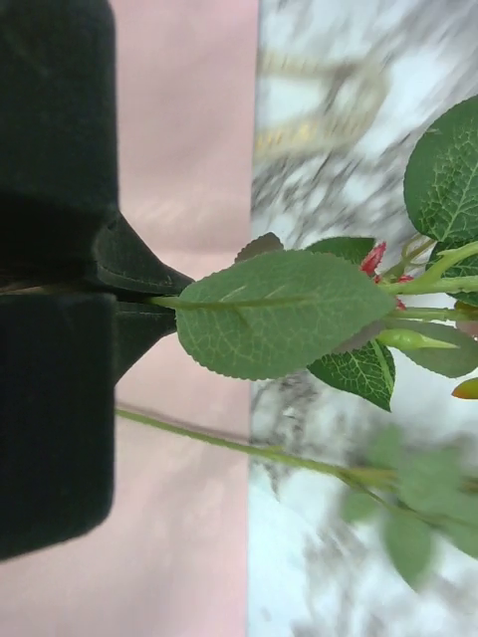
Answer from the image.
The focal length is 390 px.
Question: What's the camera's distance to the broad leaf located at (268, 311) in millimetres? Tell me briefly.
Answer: Estimated at 85 millimetres.

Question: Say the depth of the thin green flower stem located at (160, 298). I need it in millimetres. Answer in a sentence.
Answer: It's roughly 105 millimetres from the lens.

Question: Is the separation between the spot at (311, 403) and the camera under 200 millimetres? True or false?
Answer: False.

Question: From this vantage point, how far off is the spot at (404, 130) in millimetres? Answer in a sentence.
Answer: The depth is 296 millimetres.

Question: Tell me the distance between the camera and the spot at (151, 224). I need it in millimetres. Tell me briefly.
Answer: 291 millimetres.

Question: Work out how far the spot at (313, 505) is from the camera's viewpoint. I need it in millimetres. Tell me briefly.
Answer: Close to 260 millimetres.

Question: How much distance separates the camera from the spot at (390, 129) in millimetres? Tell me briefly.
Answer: About 297 millimetres.

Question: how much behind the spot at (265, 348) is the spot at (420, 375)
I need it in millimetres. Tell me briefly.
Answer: Something like 183 millimetres.

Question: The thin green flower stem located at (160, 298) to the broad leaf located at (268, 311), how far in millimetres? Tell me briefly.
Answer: About 34 millimetres, straight-line.

